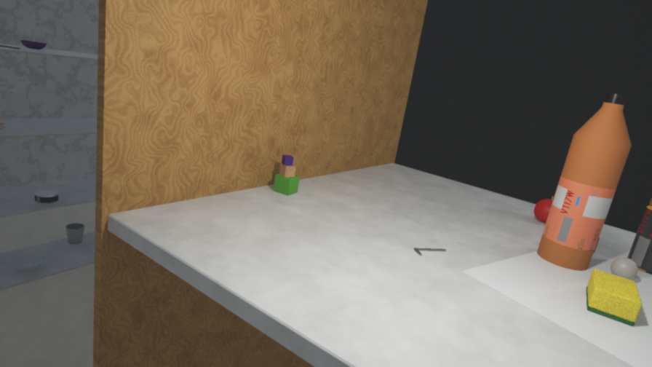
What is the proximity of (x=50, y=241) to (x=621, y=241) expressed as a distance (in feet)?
7.746

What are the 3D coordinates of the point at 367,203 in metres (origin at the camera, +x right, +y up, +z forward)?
(0.094, -0.045, 0.961)

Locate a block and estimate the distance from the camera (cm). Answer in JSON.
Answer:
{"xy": [287, 170], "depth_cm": 91.4}

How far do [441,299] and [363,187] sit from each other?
1.738 feet

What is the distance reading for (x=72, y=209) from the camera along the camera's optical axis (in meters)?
2.538

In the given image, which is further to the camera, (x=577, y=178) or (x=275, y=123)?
(x=275, y=123)

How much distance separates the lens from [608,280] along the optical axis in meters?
0.644

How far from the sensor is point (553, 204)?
78.9 cm

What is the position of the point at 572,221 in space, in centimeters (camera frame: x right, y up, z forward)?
(43.5, -6.6, 75.1)

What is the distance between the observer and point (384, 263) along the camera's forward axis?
0.666m

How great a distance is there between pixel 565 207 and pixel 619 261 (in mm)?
130

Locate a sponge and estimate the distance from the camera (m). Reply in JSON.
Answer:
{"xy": [613, 297], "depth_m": 0.601}

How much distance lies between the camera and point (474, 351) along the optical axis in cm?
48.1

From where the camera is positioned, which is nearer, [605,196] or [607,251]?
[605,196]

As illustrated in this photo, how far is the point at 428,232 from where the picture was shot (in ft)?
2.751

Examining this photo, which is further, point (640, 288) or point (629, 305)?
point (640, 288)

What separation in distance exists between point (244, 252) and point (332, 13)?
62.4cm

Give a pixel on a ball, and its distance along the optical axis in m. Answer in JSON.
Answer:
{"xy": [624, 268], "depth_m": 0.739}

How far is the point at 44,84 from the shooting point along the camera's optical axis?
2442 millimetres

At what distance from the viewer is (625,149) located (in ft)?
2.334
